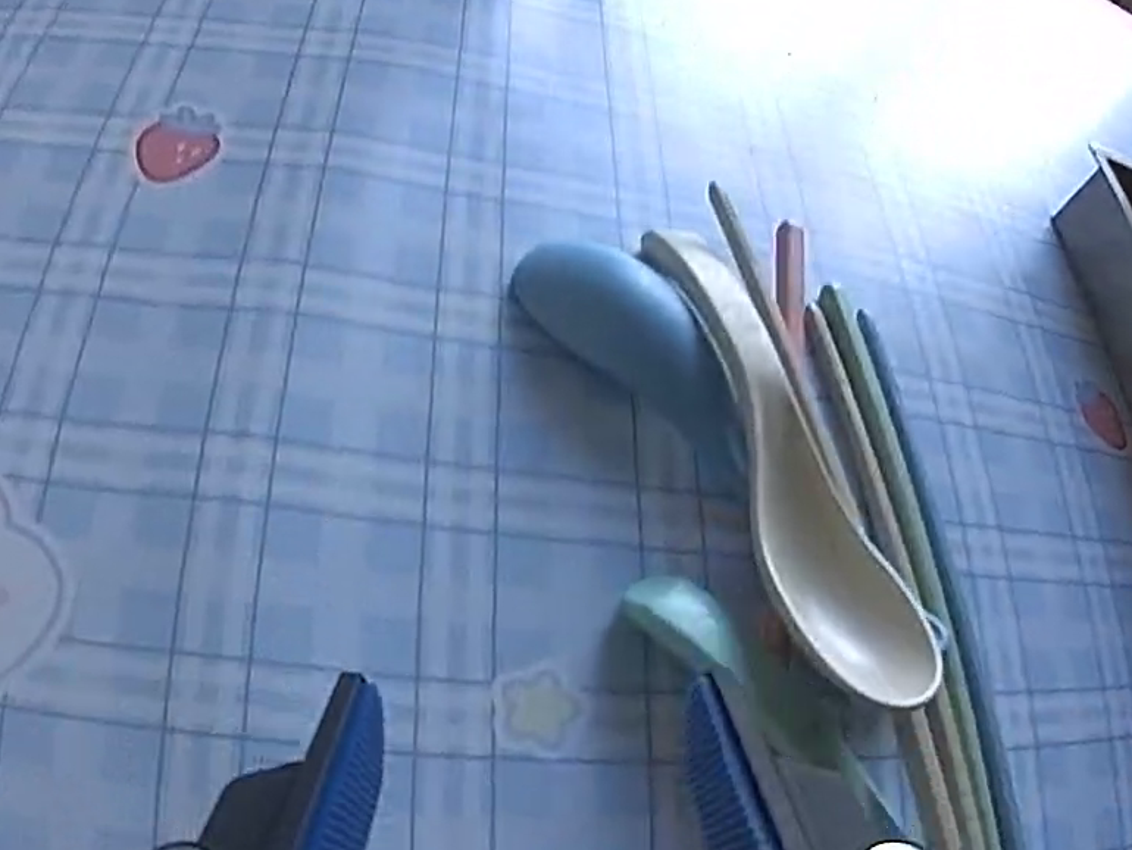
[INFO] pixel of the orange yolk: orange yolk not found
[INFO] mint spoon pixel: x=684, y=630
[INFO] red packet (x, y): no red packet in this image
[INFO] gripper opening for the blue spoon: 0.028m
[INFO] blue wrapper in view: no
